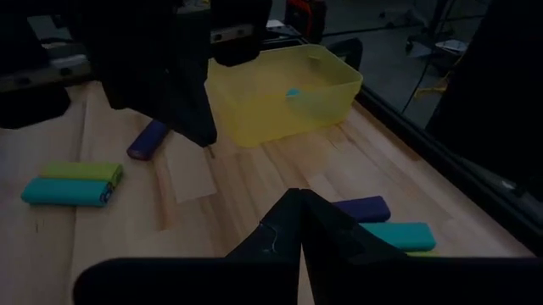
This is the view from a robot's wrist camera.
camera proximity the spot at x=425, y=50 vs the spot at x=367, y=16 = spot at x=425, y=50
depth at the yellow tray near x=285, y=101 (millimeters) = 320
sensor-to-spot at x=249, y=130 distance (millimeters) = 328
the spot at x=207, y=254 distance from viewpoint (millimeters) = 240
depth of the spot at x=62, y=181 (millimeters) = 274
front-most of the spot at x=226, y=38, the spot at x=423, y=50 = spot at x=226, y=38
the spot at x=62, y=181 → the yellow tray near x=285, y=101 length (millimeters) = 247
